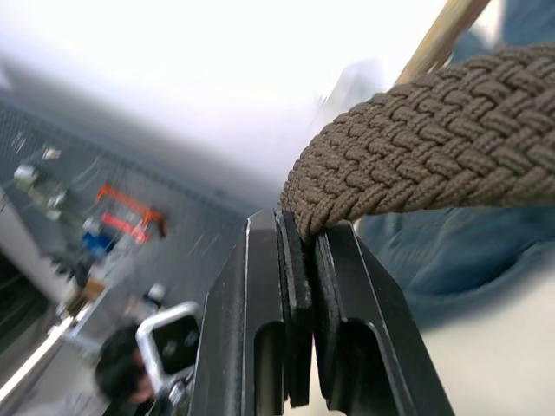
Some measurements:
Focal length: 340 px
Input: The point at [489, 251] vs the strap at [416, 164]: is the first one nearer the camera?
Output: nope
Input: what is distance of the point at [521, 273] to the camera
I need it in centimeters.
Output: 19.0 centimeters
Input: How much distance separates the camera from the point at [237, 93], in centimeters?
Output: 79.3 centimeters
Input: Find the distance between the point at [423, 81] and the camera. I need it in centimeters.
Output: 7.4 centimeters
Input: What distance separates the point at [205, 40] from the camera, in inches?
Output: 28.4 inches
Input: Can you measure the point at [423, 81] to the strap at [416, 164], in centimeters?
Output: 2.0 centimeters
